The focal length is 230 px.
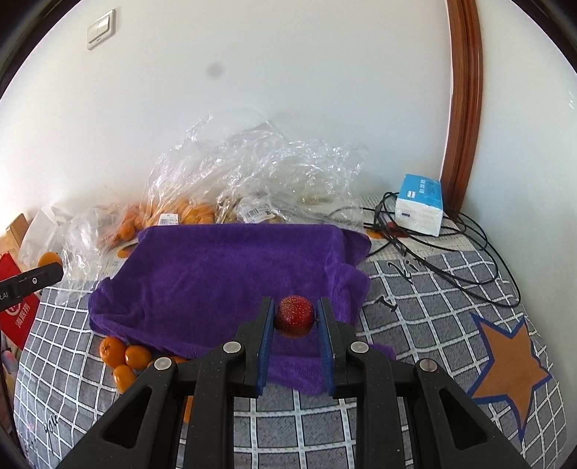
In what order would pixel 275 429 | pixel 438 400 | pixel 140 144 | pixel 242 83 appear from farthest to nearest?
pixel 140 144
pixel 242 83
pixel 275 429
pixel 438 400

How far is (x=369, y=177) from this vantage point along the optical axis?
18.77 inches

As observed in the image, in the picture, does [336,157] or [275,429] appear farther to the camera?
[336,157]

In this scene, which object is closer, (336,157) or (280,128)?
(336,157)

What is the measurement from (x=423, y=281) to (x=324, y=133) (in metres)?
0.328

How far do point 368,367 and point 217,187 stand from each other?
42.1cm

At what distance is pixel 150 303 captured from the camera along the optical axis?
27.1 centimetres

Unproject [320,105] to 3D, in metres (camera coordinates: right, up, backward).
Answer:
(0.060, 0.252, -0.391)

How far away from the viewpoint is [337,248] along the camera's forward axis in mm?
294

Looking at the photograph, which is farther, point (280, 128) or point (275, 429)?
point (280, 128)

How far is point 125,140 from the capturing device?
1.289 feet

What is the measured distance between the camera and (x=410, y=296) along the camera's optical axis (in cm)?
25.4

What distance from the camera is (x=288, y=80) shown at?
0.361m

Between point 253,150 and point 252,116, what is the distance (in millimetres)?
74

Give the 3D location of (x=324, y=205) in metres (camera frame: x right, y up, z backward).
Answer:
(0.065, 0.053, -0.412)

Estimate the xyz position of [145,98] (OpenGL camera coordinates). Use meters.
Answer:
(-0.304, 0.294, -0.349)

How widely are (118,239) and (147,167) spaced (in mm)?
174

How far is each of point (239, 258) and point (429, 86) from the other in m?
0.525

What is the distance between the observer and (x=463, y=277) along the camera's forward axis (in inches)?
10.71

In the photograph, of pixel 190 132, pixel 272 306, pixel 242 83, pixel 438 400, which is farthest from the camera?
pixel 242 83

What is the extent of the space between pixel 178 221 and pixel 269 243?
18.2 cm

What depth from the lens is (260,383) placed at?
0.212 feet

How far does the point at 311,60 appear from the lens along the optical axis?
0.339 m
